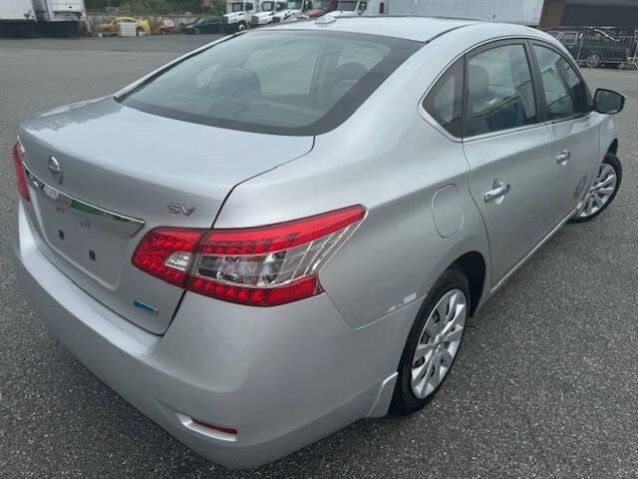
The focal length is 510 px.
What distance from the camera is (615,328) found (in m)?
2.99

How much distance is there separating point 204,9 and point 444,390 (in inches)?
2493

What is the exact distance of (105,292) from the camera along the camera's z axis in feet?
5.75

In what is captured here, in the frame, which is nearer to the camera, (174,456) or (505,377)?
(174,456)

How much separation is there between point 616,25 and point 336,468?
25.5 meters

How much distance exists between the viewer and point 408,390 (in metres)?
2.10

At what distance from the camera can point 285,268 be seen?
146 cm

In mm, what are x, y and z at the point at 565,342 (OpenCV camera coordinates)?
(1358, 568, 2834)

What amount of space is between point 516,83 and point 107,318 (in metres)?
2.27

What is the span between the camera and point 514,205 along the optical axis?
8.16 ft

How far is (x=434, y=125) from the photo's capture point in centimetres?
200

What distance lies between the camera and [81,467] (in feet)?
6.49

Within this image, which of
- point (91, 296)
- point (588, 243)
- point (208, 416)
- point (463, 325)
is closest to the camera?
point (208, 416)

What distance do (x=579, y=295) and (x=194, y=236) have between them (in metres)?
2.79

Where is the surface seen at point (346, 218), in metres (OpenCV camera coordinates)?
(0.08, -0.07, 1.56)

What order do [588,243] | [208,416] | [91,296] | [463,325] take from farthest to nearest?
1. [588,243]
2. [463,325]
3. [91,296]
4. [208,416]

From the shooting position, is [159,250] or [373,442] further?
[373,442]

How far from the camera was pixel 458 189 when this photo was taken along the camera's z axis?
2.02m

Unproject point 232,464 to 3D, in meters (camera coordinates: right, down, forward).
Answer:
(-0.27, 0.69, 1.59)

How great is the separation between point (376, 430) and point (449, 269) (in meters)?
0.75

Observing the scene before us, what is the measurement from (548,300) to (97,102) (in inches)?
111

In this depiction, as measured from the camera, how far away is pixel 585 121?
336 centimetres

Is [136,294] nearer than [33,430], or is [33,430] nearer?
[136,294]
